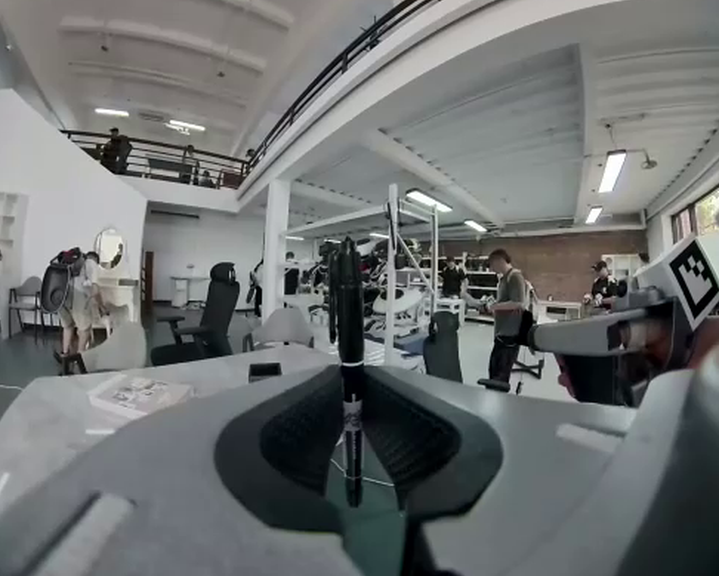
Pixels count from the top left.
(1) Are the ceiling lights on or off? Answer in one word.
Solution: On
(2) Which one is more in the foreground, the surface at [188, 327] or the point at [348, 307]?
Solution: the point at [348, 307]
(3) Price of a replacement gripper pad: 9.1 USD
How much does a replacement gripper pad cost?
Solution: 9.1 USD
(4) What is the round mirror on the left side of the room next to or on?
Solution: On the white wall
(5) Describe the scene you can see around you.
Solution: You are in a large, bright workshop or office space with white walls, ceiling lights and an upper level with a railing. Several people are standing around, and there are office chairs, tables and shelving with equipment. Right in front of you, a dark pen-like object is between the gripper's black fingers.
